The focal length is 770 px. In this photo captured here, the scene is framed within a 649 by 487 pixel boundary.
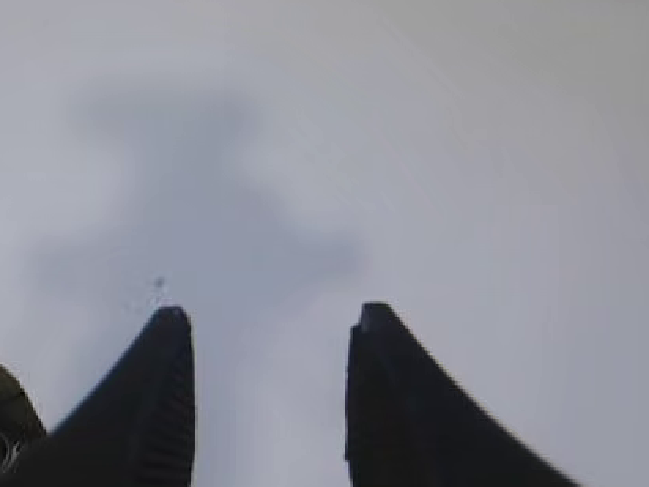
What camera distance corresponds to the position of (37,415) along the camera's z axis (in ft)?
1.314

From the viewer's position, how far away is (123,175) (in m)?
0.436

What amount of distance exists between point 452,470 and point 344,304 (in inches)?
13.99

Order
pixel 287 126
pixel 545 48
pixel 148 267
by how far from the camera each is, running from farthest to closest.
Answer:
pixel 545 48 > pixel 287 126 > pixel 148 267

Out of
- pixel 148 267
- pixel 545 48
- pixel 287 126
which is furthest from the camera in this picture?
pixel 545 48

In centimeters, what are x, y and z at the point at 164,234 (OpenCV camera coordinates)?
(-9.0, -0.5, 43.0)

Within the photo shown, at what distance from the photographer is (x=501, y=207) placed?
0.460 metres

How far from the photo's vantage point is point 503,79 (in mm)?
482

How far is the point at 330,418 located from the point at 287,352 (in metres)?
0.040

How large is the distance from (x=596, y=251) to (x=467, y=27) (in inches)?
6.21

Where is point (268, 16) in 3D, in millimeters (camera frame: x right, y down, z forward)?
(-35, -142, 474)

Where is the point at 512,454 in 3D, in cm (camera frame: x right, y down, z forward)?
(1.9, 2.1, 8.2)

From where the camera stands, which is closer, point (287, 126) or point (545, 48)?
point (287, 126)

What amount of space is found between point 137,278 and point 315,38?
183mm

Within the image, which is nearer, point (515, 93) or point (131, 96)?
point (131, 96)

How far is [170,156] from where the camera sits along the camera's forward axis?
442mm

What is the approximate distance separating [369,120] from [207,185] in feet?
0.347

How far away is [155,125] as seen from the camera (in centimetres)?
44.6

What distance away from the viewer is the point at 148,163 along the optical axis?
1.443 feet

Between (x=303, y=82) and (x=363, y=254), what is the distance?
0.112m

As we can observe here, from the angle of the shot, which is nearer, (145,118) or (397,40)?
(145,118)

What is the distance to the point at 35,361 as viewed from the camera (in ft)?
1.331

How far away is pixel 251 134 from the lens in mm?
452
